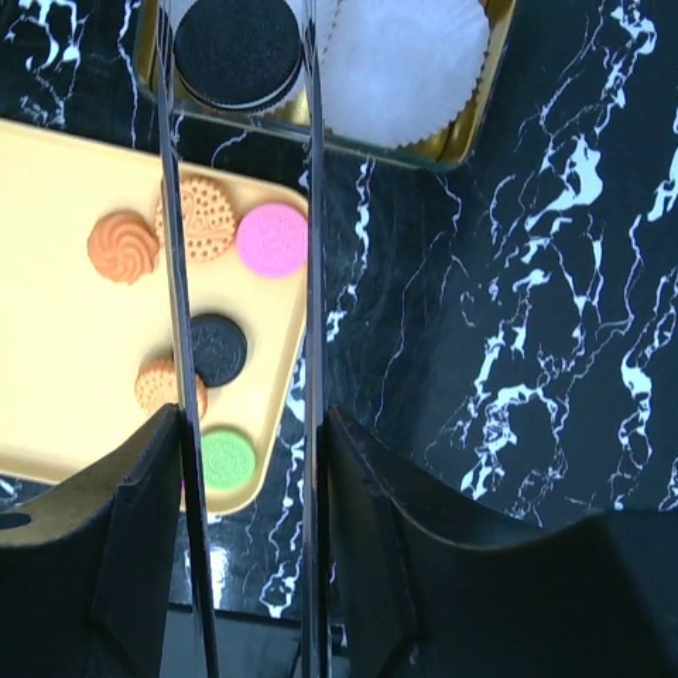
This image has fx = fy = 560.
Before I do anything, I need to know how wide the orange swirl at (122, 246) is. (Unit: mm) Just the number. 39
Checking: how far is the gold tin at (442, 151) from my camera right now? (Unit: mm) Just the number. 300
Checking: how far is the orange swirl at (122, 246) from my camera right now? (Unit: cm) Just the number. 31.8
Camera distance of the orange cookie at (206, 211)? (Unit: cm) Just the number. 31.4
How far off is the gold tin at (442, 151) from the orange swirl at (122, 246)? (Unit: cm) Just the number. 18.6
